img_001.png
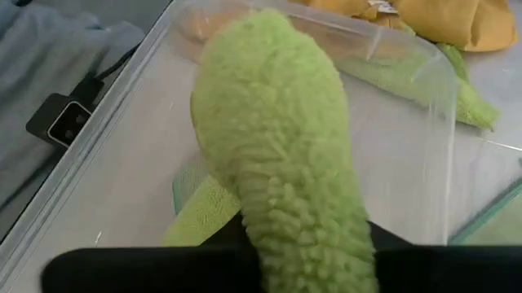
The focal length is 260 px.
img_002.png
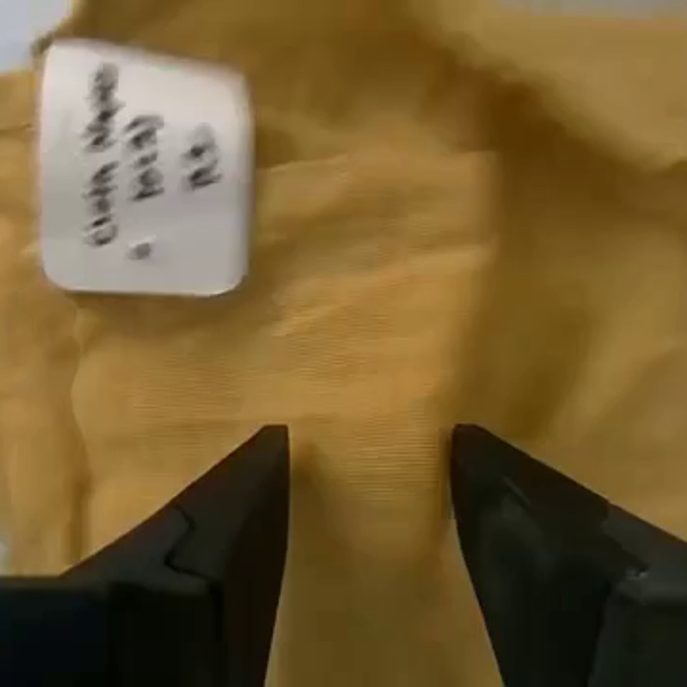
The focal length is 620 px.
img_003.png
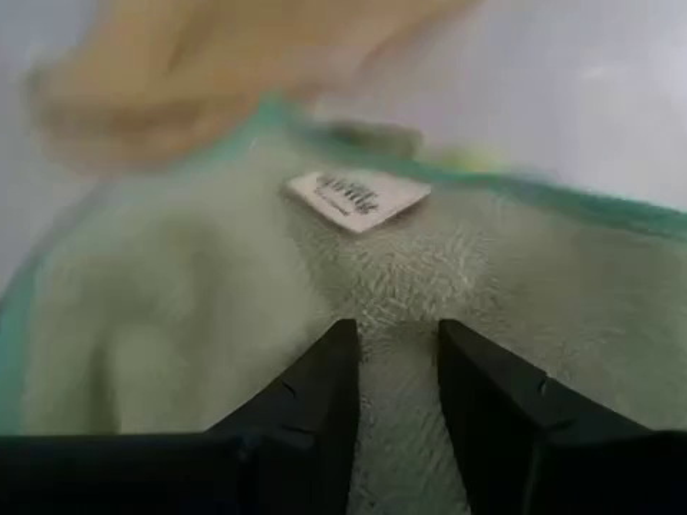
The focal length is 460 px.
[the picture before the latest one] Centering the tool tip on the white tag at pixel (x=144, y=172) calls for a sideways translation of 0.041 metres to the left.
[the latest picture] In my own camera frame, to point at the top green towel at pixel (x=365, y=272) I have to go up.
